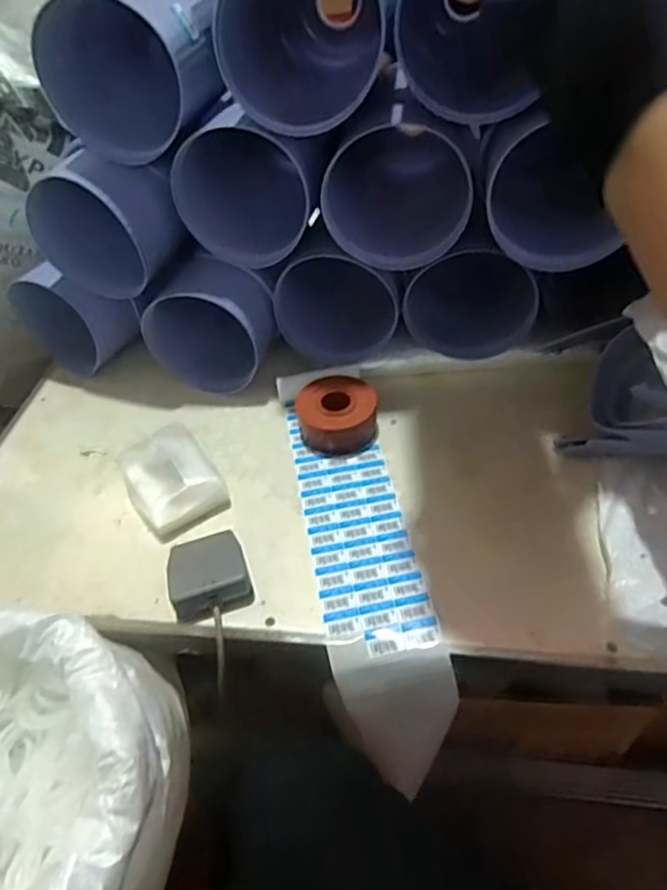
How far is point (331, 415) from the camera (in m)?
0.737
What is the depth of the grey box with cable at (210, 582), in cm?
61.8
